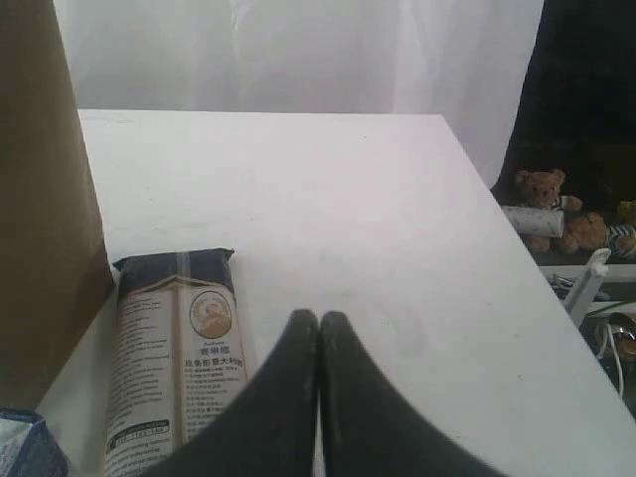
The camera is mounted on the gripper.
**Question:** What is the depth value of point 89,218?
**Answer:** about 350mm

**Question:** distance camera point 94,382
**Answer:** about 344mm

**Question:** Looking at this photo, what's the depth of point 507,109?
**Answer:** about 752mm

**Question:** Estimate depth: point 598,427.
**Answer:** about 330mm

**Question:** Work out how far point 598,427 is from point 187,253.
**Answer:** about 329mm

